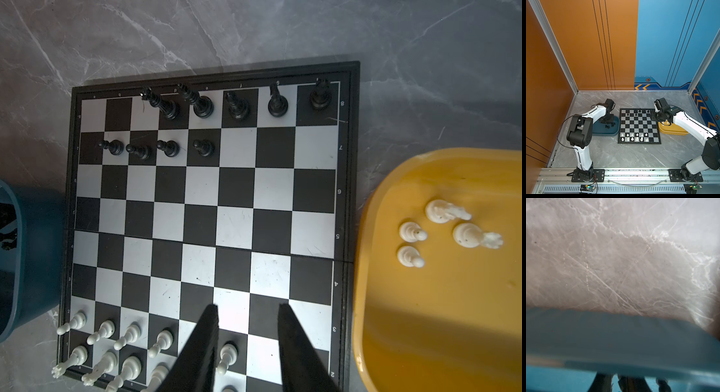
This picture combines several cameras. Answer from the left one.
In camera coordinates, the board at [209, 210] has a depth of 0.213 metres.
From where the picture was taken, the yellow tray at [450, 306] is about 0.191 metres away.
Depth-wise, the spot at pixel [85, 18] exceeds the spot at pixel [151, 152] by 0.044 metres.
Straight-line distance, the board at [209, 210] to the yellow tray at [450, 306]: 0.217 metres.
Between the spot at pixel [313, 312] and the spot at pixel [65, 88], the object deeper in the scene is the spot at pixel [65, 88].
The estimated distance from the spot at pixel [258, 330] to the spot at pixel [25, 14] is 0.504 metres.
